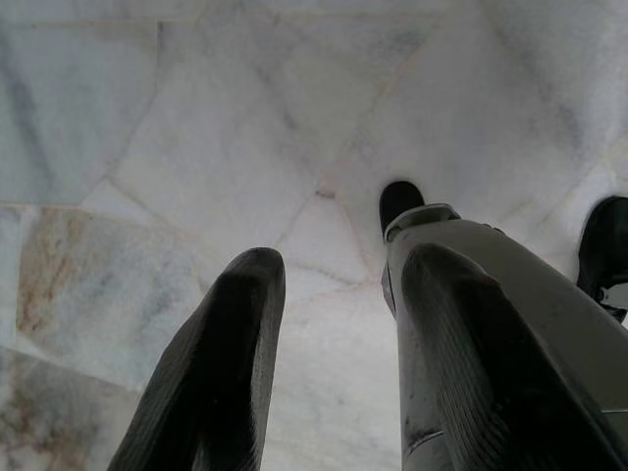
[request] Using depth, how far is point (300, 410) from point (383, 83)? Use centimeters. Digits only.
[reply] 57.2
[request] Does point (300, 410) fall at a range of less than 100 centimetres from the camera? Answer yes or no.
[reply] Yes.
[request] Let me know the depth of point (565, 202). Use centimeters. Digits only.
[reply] 58.5
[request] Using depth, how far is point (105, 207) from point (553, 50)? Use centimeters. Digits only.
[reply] 75.8
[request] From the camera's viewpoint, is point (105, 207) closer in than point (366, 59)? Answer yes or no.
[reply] No.
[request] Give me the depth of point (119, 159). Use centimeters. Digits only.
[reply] 68.2
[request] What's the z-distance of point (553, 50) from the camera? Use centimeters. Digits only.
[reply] 57.1
